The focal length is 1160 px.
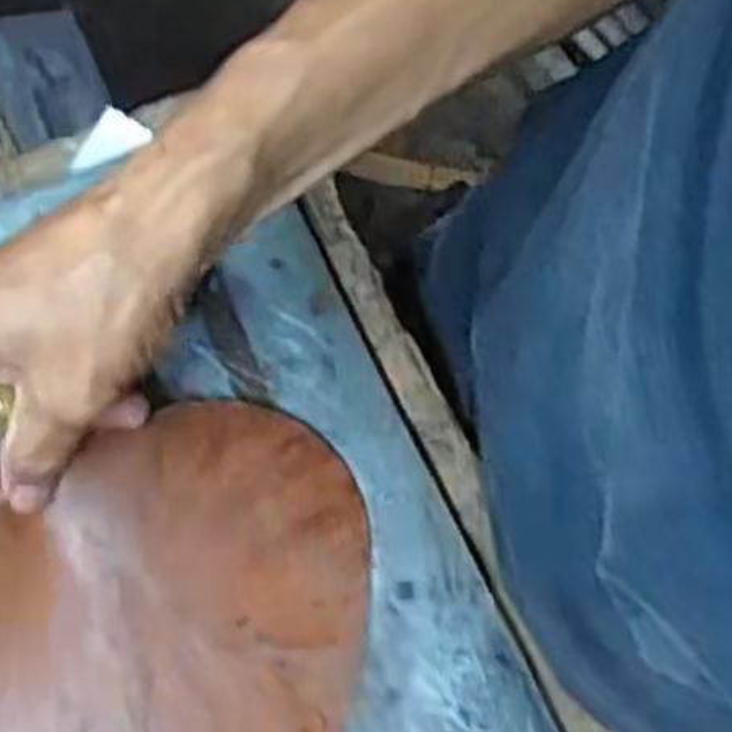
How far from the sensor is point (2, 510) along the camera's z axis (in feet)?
1.307

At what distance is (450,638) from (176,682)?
3.86 inches

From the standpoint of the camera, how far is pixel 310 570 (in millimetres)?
424

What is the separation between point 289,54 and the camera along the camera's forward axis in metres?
0.351

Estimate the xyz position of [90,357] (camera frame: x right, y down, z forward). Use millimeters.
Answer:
(-85, -2, 349)

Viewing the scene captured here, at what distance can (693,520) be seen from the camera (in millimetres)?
315

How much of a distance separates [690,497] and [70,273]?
0.606 feet

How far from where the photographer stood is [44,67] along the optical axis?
4.275 ft

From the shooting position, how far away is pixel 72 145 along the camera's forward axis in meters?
0.466

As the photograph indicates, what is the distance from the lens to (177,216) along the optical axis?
343 millimetres

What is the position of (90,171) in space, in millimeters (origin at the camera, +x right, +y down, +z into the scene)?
(-111, -79, 457)

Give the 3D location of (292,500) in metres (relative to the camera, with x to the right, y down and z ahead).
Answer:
(-0.027, 0.049, 0.427)

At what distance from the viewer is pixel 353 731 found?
1.359ft

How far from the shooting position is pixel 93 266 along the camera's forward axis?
344 millimetres
